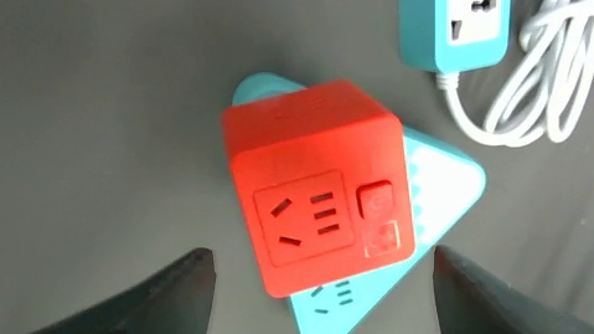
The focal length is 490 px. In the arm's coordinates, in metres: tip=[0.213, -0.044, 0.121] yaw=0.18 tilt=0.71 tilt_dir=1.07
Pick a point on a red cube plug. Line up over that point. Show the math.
Red cube plug: at (315, 185)
Where the gripper would land: (289, 230)
Offset right in the image ≈ 0.009 m
Offset up in the image ≈ 0.017 m
Image right, in the arm's axes = (cos(yaw), sin(yaw)) = (cos(0.18), sin(0.18)) = (0.984, 0.179)
Image up, in the arm's axes = (-sin(yaw), cos(yaw)) = (-0.179, 0.984)
Move = offset right * image right + offset up * image up = 0.009 * (0.984, 0.179) + 0.017 * (-0.179, 0.984) = (0.006, 0.018) m
Goal = tip + move = (0.213, -0.044) + (0.006, 0.018) = (0.219, -0.026) m
Distance to move = sqrt(0.006^2 + 0.018^2) = 0.019 m
Lined up before the move (within 0.02 m)? 0.019 < 0.02, so yes
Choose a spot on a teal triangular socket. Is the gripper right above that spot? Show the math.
Teal triangular socket: at (443, 176)
Where the gripper would land: (289, 230)
Offset right in the image ≈ 0.103 m
Offset up in the image ≈ -0.007 m (measured in the arm's xy plane; from this camera angle, the point appears above the landing spot)
Image right, in the arm's axes = (cos(yaw), sin(yaw)) = (cos(0.18), sin(0.18)) = (0.984, 0.179)
Image up, in the arm's axes = (-sin(yaw), cos(yaw)) = (-0.179, 0.984)
Move = offset right * image right + offset up * image up = 0.103 * (0.984, 0.179) + (-0.007) * (-0.179, 0.984) = (0.103, 0.012) m
Goal = tip + move = (0.213, -0.044) + (0.103, 0.012) = (0.316, -0.032) m
Distance to move = sqrt(0.103^2 + 0.012^2) = 0.104 m
Lined up (within 0.02 m)? 0.104 >= 0.02, so no
